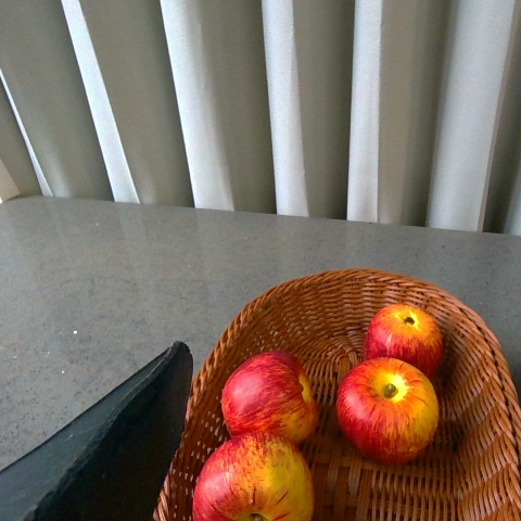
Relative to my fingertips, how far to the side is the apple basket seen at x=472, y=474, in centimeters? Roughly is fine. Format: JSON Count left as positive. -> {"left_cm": -10}
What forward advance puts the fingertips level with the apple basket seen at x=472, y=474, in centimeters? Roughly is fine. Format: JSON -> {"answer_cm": 11}
